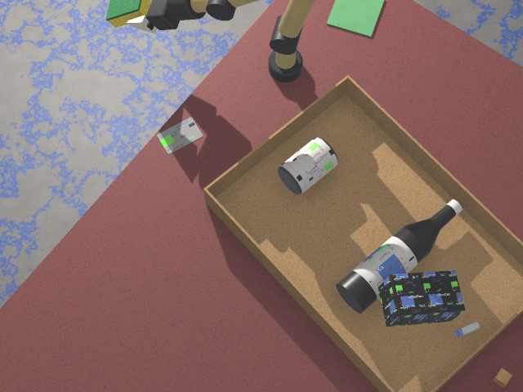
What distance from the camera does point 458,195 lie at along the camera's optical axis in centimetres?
205.7

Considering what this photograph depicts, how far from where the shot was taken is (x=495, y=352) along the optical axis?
6.434 ft

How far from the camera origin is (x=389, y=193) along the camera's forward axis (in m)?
2.09

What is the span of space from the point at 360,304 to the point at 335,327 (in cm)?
7.1

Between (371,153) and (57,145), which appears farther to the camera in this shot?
(57,145)

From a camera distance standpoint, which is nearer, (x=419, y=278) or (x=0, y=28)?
(x=419, y=278)

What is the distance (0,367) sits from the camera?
77.06 inches

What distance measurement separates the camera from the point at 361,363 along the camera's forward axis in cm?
190.0

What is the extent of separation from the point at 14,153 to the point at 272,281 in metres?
1.33

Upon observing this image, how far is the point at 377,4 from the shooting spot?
7.451ft

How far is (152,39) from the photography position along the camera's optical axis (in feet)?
10.53

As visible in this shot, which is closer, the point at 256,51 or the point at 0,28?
the point at 256,51

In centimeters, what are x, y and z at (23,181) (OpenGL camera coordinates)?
(-72.0, 4.3, -301.9)

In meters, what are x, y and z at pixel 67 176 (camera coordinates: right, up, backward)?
(-0.588, 0.058, -3.024)

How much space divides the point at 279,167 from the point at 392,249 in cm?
29.0

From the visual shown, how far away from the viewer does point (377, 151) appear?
2129 millimetres

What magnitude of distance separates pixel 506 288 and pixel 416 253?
205 mm
